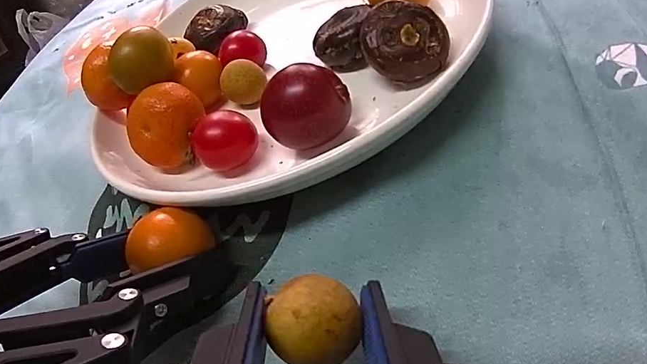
Which object has the smaller footprint in reality, the small yellow-brown round fruit at pixel (313,322) or the orange at pixel (162,116)?
Answer: The small yellow-brown round fruit
For grasp planning: is the width of the red tomato at pixel (225,139) more than 2 centimetres?
Answer: Yes
With the small yellow-brown round fruit at pixel (313,322) as the reference, is the orange at pixel (162,116) to its left or right in the image?
Answer: Left
For the red tomato at pixel (225,139) to reach the small yellow-brown round fruit at pixel (313,322), which depth direction relative to the camera is needed: farther or closer?
Answer: Closer
answer left or right: which way must the red tomato at pixel (225,139) move to be horizontally centred in the image?
Answer: Right
Using the small yellow-brown round fruit at pixel (313,322) as the baseline, is the orange at pixel (162,116) closer to the camera or farther from it?
Answer: Farther
Should the orange at pixel (162,116) go down or up in the frame in order to reach the small yellow-brown round fruit at pixel (313,322)?
Answer: Down
To head to the small yellow-brown round fruit at pixel (313,322), should the red tomato at pixel (225,139) move down or up in the image?
Answer: Down
